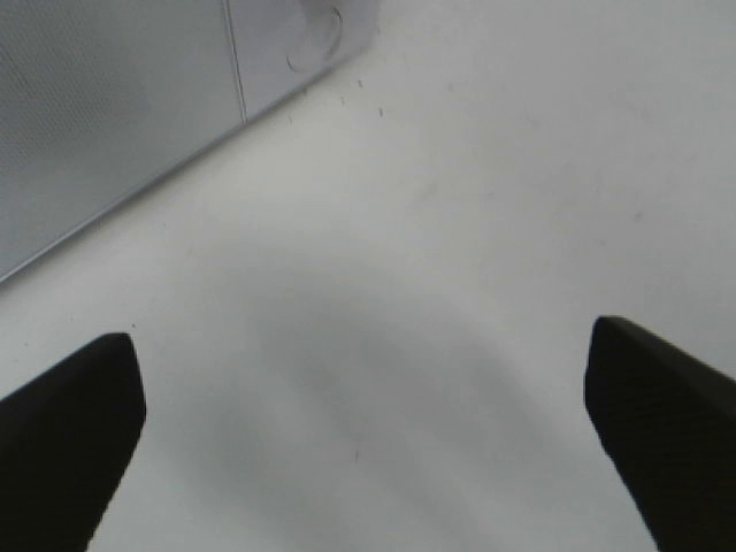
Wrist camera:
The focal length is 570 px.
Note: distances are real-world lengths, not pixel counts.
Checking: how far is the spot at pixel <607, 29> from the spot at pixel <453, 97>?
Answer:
My estimate is 128 mm.
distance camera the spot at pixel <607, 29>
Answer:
Close to 387 mm.
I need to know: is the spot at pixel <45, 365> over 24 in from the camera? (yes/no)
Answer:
No.
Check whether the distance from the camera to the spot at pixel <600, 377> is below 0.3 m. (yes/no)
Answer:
Yes.
